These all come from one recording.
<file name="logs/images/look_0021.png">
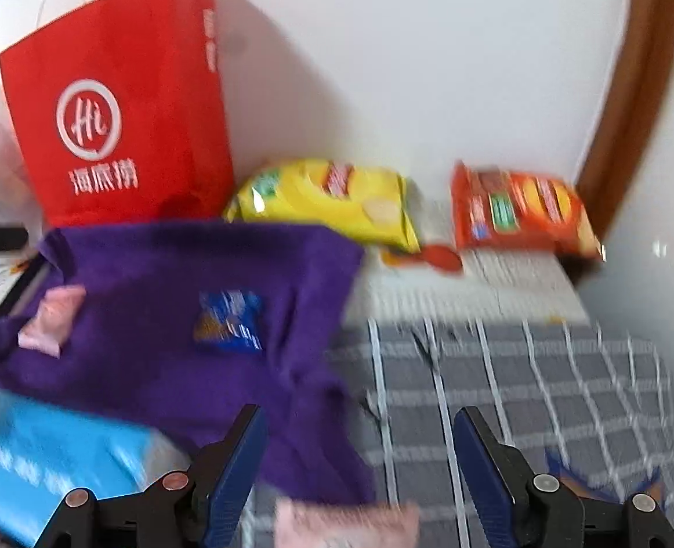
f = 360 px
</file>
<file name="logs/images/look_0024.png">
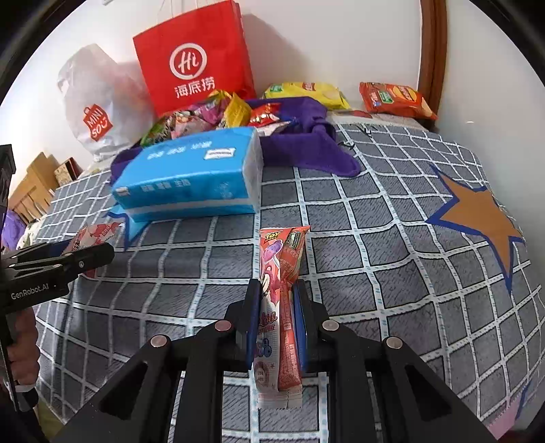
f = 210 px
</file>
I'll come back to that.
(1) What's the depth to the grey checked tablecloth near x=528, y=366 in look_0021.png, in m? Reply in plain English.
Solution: That's 0.242 m.
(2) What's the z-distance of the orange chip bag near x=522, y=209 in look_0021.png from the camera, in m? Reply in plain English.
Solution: 0.358 m or so.
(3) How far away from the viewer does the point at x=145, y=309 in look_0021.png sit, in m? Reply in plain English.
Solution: Looks like 0.280 m.
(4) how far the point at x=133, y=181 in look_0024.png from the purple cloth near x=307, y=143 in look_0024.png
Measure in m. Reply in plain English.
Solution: It comes to 0.189 m.
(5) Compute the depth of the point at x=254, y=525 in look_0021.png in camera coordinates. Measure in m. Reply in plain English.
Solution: Its depth is about 0.160 m.
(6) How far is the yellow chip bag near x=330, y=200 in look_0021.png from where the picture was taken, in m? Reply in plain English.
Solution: It's about 0.348 m away.
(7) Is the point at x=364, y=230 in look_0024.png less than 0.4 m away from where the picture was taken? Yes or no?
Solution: Yes.
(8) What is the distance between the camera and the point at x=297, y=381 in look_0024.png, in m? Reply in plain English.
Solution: Approximately 0.079 m.
